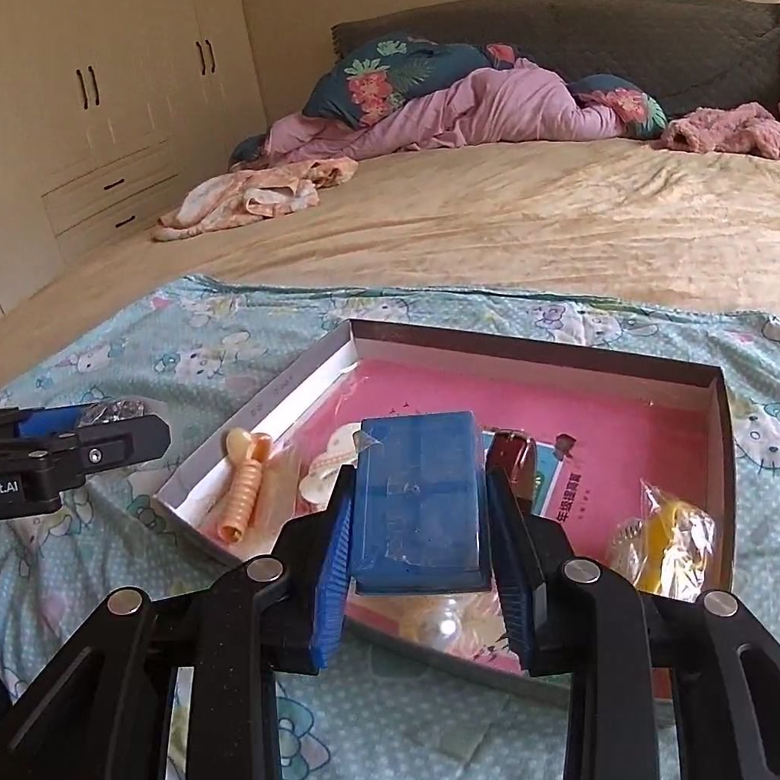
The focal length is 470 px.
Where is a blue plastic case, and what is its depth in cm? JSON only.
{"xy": [418, 500], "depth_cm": 10.0}
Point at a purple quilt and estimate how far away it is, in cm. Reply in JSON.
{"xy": [471, 105], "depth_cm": 131.0}
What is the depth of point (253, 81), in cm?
243.9
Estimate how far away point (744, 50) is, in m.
1.20
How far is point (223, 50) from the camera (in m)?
2.15
